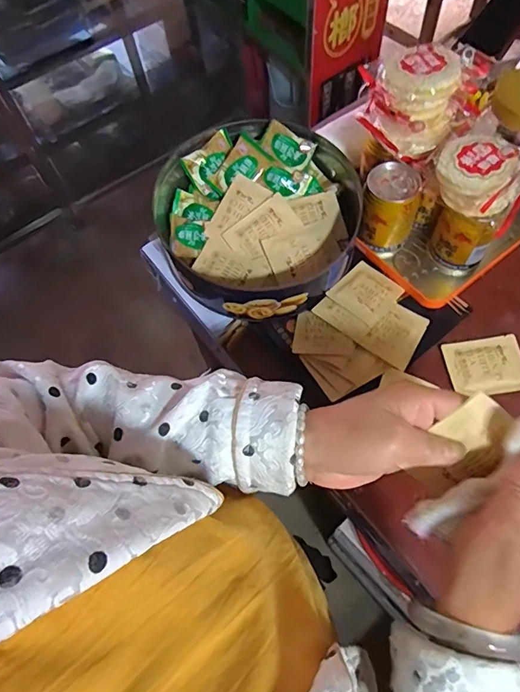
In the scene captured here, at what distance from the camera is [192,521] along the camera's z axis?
0.235m

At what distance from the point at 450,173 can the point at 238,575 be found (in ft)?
1.280

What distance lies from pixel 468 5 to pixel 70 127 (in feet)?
5.084

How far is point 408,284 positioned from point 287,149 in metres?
0.206

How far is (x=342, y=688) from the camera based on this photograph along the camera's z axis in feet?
0.679

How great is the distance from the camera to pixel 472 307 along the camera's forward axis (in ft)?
1.639

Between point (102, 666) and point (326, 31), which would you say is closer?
point (102, 666)

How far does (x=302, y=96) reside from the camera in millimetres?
1536

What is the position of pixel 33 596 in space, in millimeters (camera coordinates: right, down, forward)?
(-78, 87, 163)

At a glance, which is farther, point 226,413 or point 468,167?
point 468,167

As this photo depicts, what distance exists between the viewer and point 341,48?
1.247 metres

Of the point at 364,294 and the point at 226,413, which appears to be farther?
the point at 364,294

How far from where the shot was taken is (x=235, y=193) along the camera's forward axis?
1.700 ft

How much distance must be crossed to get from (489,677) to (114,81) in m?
1.647

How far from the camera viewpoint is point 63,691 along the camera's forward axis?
0.161 m

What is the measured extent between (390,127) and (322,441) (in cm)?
35.4

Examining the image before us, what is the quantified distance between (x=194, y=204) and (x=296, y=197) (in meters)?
0.118

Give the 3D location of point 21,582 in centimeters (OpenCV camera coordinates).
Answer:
(-8.3, 8.2, 16.4)

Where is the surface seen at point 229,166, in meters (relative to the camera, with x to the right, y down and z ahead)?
(-0.034, -0.204, 0.522)

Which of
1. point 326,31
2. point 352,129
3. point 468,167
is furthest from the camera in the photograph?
point 326,31

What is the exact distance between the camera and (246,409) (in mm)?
298

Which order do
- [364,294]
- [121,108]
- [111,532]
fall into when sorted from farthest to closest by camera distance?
[121,108] > [364,294] > [111,532]

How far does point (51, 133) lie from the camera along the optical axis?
1.400 metres
